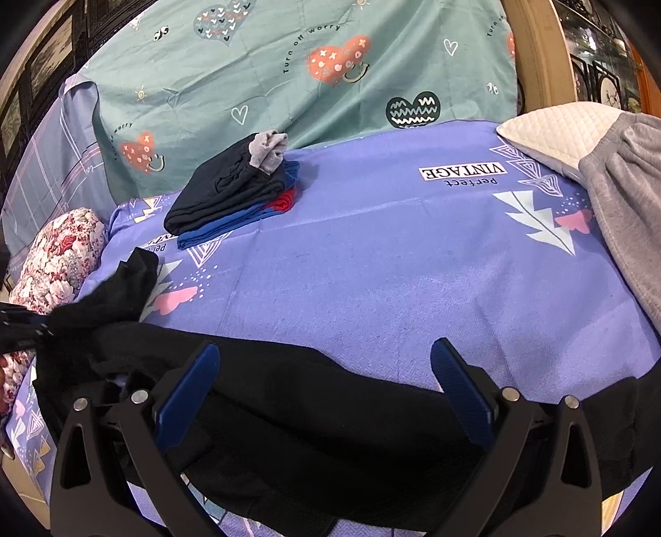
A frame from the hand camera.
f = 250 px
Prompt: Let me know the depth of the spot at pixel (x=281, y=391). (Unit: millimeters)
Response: Approx. 145 millimeters.

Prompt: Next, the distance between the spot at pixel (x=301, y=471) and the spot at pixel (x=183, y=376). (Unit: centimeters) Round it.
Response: Approx. 9 centimeters.

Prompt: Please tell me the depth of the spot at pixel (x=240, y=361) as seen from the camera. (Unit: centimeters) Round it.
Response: Approx. 16 centimeters.

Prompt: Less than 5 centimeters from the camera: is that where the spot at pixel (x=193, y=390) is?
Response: No.

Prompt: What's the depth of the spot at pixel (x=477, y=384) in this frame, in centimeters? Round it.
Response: Approx. 7 centimeters.

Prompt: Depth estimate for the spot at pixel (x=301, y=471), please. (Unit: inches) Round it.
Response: Approx. 4 inches.

